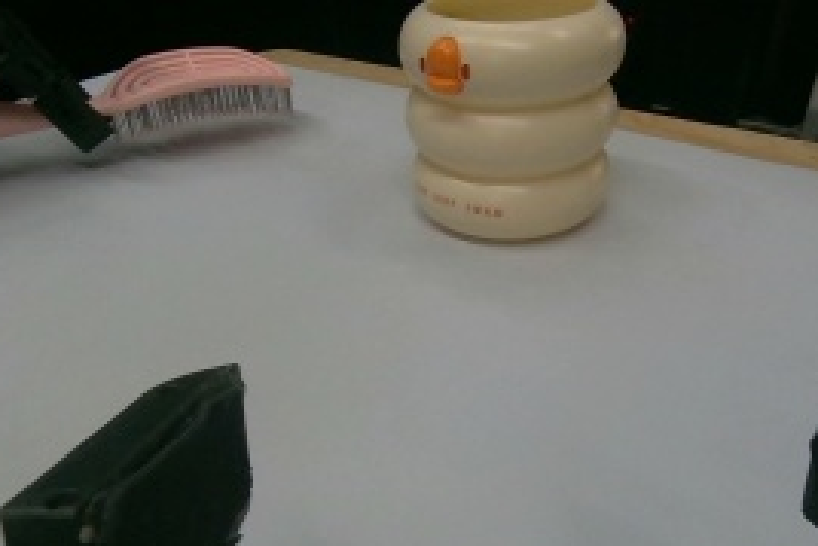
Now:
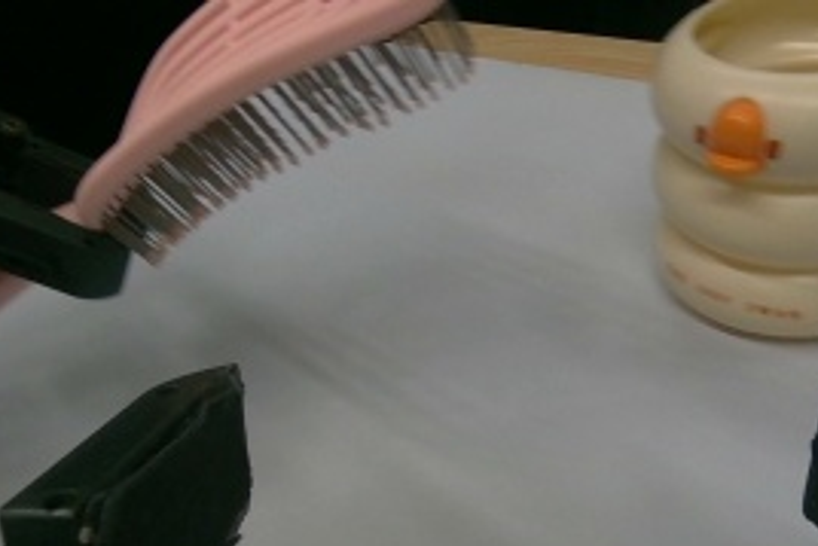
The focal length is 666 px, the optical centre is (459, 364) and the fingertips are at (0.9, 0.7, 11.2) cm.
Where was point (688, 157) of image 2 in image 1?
[420, 89]
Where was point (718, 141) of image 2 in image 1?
[433, 68]
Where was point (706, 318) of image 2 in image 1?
[449, 230]
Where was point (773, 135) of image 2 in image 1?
[465, 60]
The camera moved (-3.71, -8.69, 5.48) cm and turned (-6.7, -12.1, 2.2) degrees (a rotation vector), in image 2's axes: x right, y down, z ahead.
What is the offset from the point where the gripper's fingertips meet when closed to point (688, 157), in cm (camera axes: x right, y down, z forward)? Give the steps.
In image 1: (420, 89)
Lens distortion: small
Corrected for the turn = (420, 89) rotated by (6.7, 12.1, -2.2) degrees = (551, -11)
Disparity in y = -11 - 157 = -168 px
Pixels from centre = -11 - 364 = -375 px
Depth = (focal length * move down - pixels from centre * move ahead) / disparity = (666 * (-8.69) - (-375) * 5.48) / (-168) = (-5787.54 - (-2055)) / (-168) = -3732.54 / (-168) = 22.2 cm
Right of the camera = (x - centre x) * depth / focal length = (688 - 459) * 22.2 / 666 = 7.6 cm
Down from the camera = (y - centre y) * depth / focal length = (157 - 364) * 22.2 / 666 = -6.9 cm
From the fingertips = (right, down, depth) - fingertips = (7.6, -6.9, 22.2) - (0.9, 0.7, 11.2) = (6.7, -7.6, 11.0) cm
Between the fingers? no
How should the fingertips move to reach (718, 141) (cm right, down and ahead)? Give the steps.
In image 1: (433, 68)
Lens distortion: small
Corrected for the turn = (433, 68) rotated by (6.7, 12.1, -2.2) degrees = (564, -37)
Disparity in y = -37 - 141 = -178 px
Pixels from centre = -37 - 364 = -401 px
Depth = (focal length * move down - pixels from centre * move ahead) / disparity = (666 * (-8.69) - (-401) * 5.48) / (-178) = (-5787.54 - (-2197.48)) / (-178) = -3590.06 / (-178) = 20.2 cm
Right of the camera = (x - centre x) * depth / focal length = (718 - 459) * 20.2 / 666 = 7.9 cm
Down from the camera = (y - centre y) * depth / focal length = (141 - 364) * 20.2 / 666 = -6.8 cm
From the fingertips = (right, down, depth) - fingertips = (7.9, -6.8, 20.2) - (0.9, 0.7, 11.2) = (7.0, -7.5, 9.0) cm
Between the fingers? no
